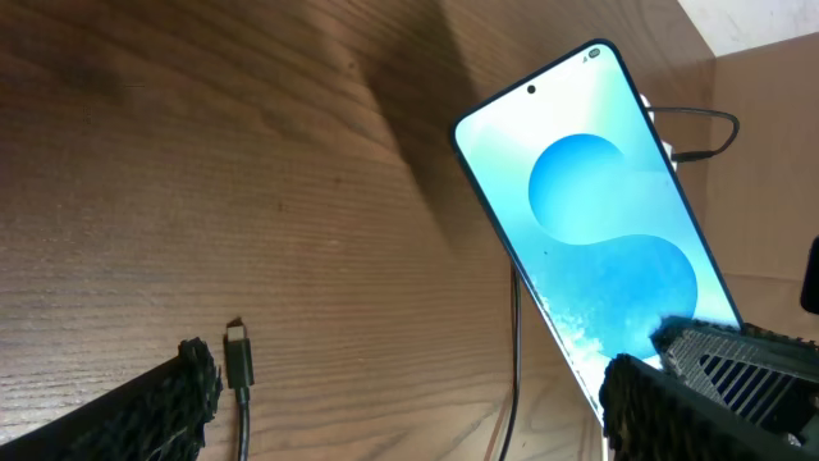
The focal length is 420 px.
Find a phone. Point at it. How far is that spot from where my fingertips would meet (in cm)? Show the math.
Where the fingertips would meet: at (408, 378), depth ≈ 9.5 cm
Phone: at (567, 165), depth ≈ 16.1 cm
Ahead = object depth - fingertip depth = 16.1 - 9.5 = 6.6 cm
Right of the fingertips ≈ 6.1 cm
Down from the fingertips ≈ -5.9 cm
Total distance = sqrt(ahead^2 + right^2 + down^2) = sqrt(6.6^2 + 6.1^2 + (-5.9)^2) = 10.8 cm
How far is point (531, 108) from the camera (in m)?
0.157
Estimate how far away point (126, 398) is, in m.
0.071
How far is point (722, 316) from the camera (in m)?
0.173
